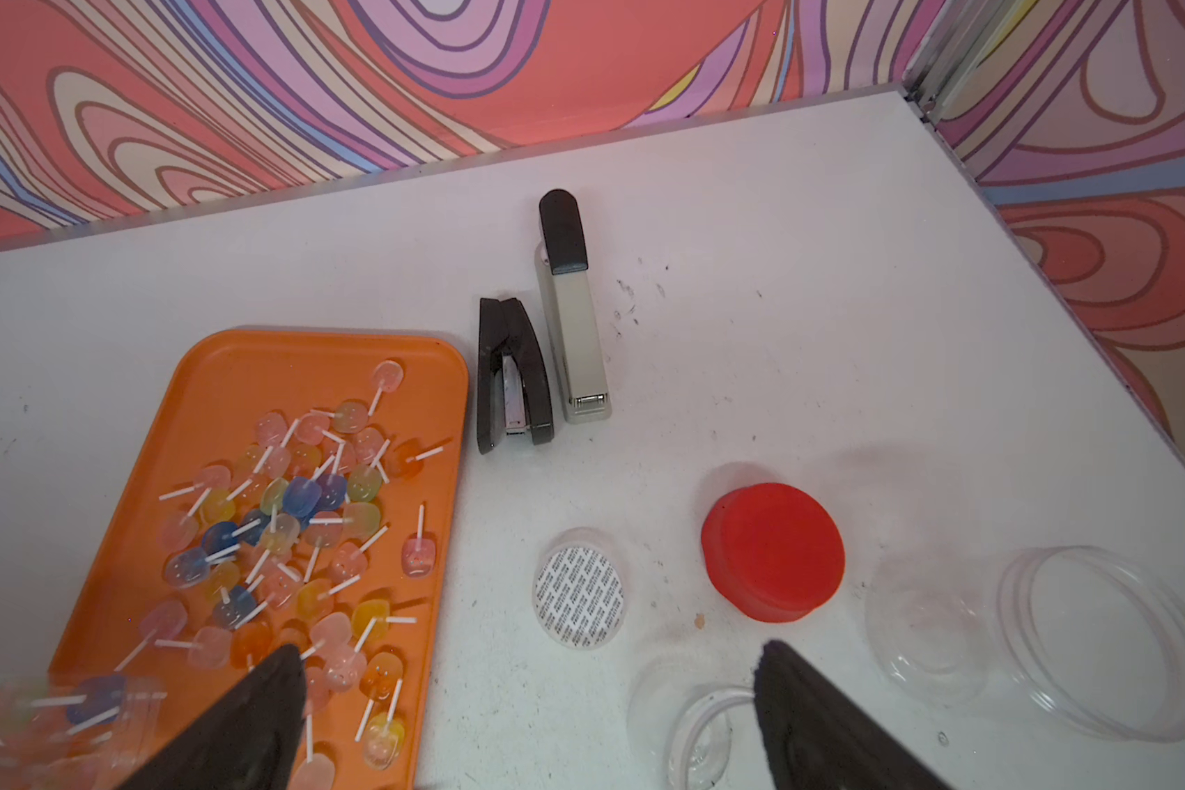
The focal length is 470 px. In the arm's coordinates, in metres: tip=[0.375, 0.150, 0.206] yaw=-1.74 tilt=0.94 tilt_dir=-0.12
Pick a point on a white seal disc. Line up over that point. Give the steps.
White seal disc: pixel (579, 586)
Going straight down, the gripper lands at: (556, 664)
Gap right in the picture ≈ 0.014 m
Gap up in the picture ≈ 0.039 m
Picture right, in the arm's axes = (cos(yaw), sin(yaw)) = (cos(-1.74), sin(-1.74)) = (-0.168, -0.986)
Picture up, in the arm's axes = (-sin(yaw), cos(yaw)) = (0.986, -0.168)
Move = gap right × picture right + gap up × picture up = 0.014 × (-0.168, -0.986) + 0.039 × (0.986, -0.168) = (0.036, -0.020) m
Goal = tip + move = (0.375, 0.150) + (0.036, -0.020) = (0.411, 0.130) m
Distance to move = √(0.036² + (-0.020)²) = 0.041 m
Lined up before the move (within 0.02 m)? 0.041 ≥ 0.02, so no
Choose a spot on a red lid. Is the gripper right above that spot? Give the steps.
Red lid: pixel (772, 550)
Going straight down, the gripper lands at: (556, 664)
Gap right in the picture ≈ 0.119 m
Gap up in the picture ≈ 0.053 m
Picture right, in the arm's axes = (cos(yaw), sin(yaw)) = (cos(-1.74), sin(-1.74)) = (-0.168, -0.986)
Picture up, in the arm's axes = (-sin(yaw), cos(yaw)) = (0.986, -0.168)
Move = gap right × picture right + gap up × picture up = 0.119 × (-0.168, -0.986) + 0.053 × (0.986, -0.168) = (0.032, -0.126) m
Goal = tip + move = (0.375, 0.150) + (0.032, -0.126) = (0.407, 0.024) m
Distance to move = √(0.032² + (-0.126)²) = 0.130 m
Lined up (within 0.02 m)? 0.130 ≥ 0.02, so no
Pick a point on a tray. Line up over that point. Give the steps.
Tray: pixel (236, 376)
Going straight down, the gripper lands at: (556, 664)
Gap right in the picture ≈ -0.239 m
Gap up in the picture ≈ 0.176 m
Picture right, in the arm's axes = (cos(yaw), sin(yaw)) = (cos(-1.74), sin(-1.74)) = (-0.168, -0.986)
Picture up, in the arm's axes = (-sin(yaw), cos(yaw)) = (0.986, -0.168)
Move = gap right × picture right + gap up × picture up = -0.239 × (-0.168, -0.986) + 0.176 × (0.986, -0.168) = (0.214, 0.206) m
Goal = tip + move = (0.375, 0.150) + (0.214, 0.206) = (0.589, 0.356) m
Distance to move = √(0.214² + 0.206²) = 0.297 m
Lined up before the move (within 0.02 m)? 0.297 ≥ 0.02, so no
